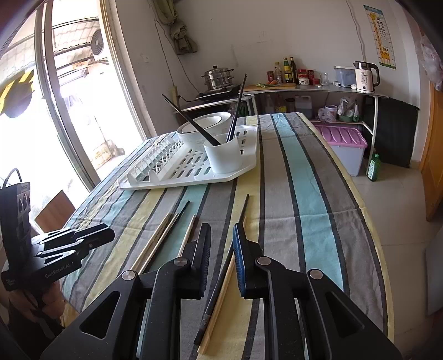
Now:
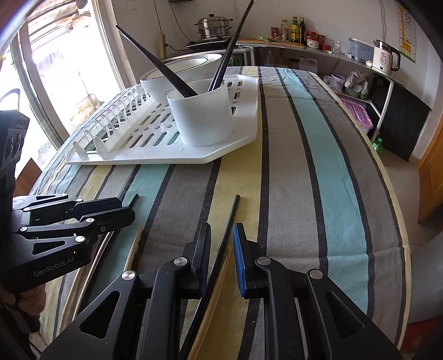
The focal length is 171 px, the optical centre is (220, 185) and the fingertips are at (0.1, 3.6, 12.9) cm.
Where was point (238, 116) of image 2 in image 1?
[245, 155]
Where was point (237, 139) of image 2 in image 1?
[245, 167]
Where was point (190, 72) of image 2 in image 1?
[213, 129]
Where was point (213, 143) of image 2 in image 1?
[231, 171]
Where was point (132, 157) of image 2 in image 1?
[180, 182]
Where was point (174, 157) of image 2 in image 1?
[209, 179]
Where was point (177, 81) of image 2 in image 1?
[207, 135]
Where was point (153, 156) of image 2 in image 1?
[195, 180]
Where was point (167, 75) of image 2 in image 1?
[200, 131]
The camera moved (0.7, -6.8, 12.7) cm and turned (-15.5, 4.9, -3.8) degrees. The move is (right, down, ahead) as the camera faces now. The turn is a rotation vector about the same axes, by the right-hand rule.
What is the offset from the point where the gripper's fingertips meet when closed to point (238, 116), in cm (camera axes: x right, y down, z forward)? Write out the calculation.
Same point in image 1: (245, 155)
Lens distortion: too large to triangulate
Estimated depth ≈ 21.4 cm
Right of the camera ≈ 2.4 cm
Down from the camera ≈ -9.3 cm
From the fingertips = (right, down, depth) - fingertips = (2.4, -9.3, 21.4) - (0.1, 3.6, 12.9) = (2.3, -12.9, 8.5) cm
Would closing now pinch that exact spot? no
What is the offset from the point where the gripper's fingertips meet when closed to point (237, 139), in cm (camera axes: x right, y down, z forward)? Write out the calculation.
Same point in image 1: (245, 167)
Lens distortion: too large to triangulate
Estimated depth ≈ 17.5 cm
Right of the camera ≈ 1.9 cm
Down from the camera ≈ -4.9 cm
From the fingertips = (right, down, depth) - fingertips = (1.9, -4.9, 17.5) - (0.1, 3.6, 12.9) = (1.8, -8.5, 4.6) cm
Would closing now pinch that exact spot? no
